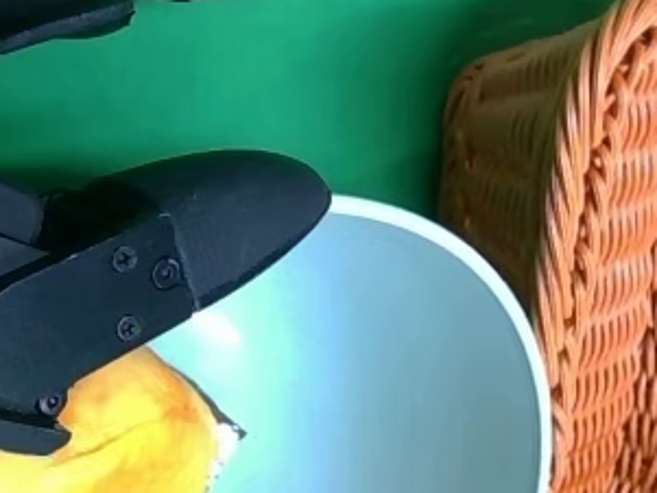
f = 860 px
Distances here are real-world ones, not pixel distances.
Pixel (367, 158) and pixel (27, 284) are sixteen centimetres apart.
Pixel (287, 341) has a depth from the camera of twenty-seven centimetres.
Looking through the camera, pixel (367, 158) is about twenty-six centimetres away.
The distance from the camera to pixel (265, 487) is twenty-eight centimetres.
distance from pixel (243, 171) to pixel (479, 188) is roughly thirteen centimetres
Pixel (243, 171) lies at roughly fourteen centimetres from the camera.
